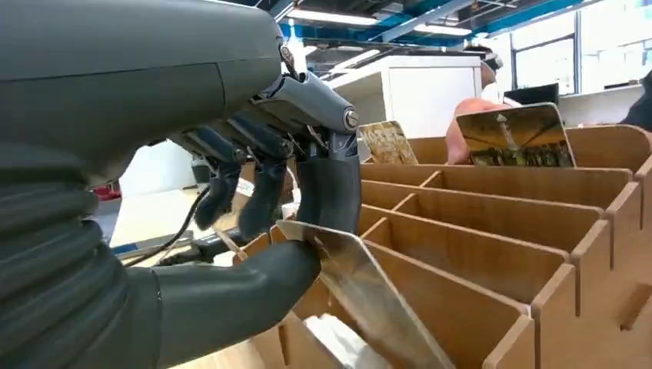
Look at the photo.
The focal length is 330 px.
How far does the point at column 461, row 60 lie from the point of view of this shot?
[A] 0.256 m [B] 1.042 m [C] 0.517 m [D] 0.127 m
C

